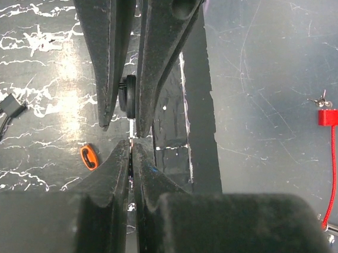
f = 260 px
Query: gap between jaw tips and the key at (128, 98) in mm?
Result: approximately 32 mm
